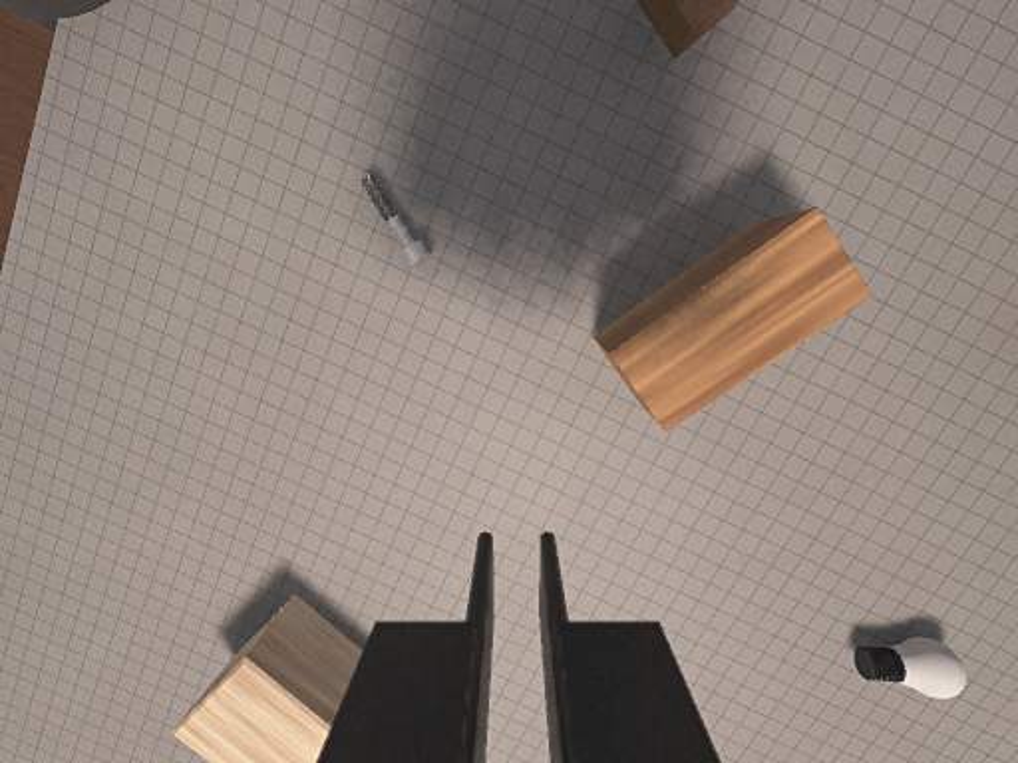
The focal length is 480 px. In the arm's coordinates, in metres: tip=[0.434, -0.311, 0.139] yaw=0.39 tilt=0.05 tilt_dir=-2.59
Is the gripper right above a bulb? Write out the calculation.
Bulb: pixel (913, 666)
Going straight down, the gripper lands at: (527, 430)
Error right in the picture ≈ 0.146 m
Error up in the picture ≈ -0.087 m
Picture right, in the arm's axes = (cos(yaw), sin(yaw)) = (cos(0.39), sin(0.39)) = (0.925, 0.380)
Picture up, in the arm's axes = (-sin(yaw), cos(yaw)) = (-0.380, 0.925)
Move = error right × picture right + error up × picture up = 0.146 × (0.925, 0.380) + (-0.087) × (-0.380, 0.925) = (0.168, -0.025) m
Goal = tip + move = (0.434, -0.311) + (0.168, -0.025) = (0.602, -0.336) m
Length of the move = √(0.168² + (-0.025)²) = 0.170 m
Lined up (within 0.02 m)? 0.170 ≥ 0.02, so no
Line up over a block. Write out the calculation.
Block: pixel (732, 314)
Going straight down, the gripper lands at: (527, 430)
Error right in the picture ≈ 0.058 m
Error up in the picture ≈ 0.046 m
Picture right, in the arm's axes = (cos(yaw), sin(yaw)) = (cos(0.39), sin(0.39)) = (0.925, 0.380)
Picture up, in the arm's axes = (-sin(yaw), cos(yaw)) = (-0.380, 0.925)
Move = error right × picture right + error up × picture up = 0.058 × (0.925, 0.380) + 0.046 × (-0.380, 0.925) = (0.036, 0.065) m
Goal = tip + move = (0.434, -0.311) + (0.036, 0.065) = (0.470, -0.246) m
Length of the move = √(0.036² + 0.065²) = 0.074 m
Already lined up (within 0.02 m)? 0.074 ≥ 0.02, so no
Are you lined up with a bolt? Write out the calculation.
Bolt: pixel (396, 223)
Going straight down, the gripper lands at: (527, 430)
Error right in the picture ≈ -0.045 m
Error up in the picture ≈ 0.078 m
Picture right, in the arm's axes = (cos(yaw), sin(yaw)) = (cos(0.39), sin(0.39)) = (0.925, 0.380)
Picture up, in the arm's axes = (-sin(yaw), cos(yaw)) = (-0.380, 0.925)
Move = error right × picture right + error up × picture up = -0.045 × (0.925, 0.380) + 0.078 × (-0.380, 0.925) = (-0.071, 0.055) m
Goal = tip + move = (0.434, -0.311) + (-0.071, 0.055) = (0.363, -0.256) m
Length of the move = √((-0.071)² + 0.055²) = 0.090 m
Lined up (within 0.02 m)? 0.090 ≥ 0.02, so no
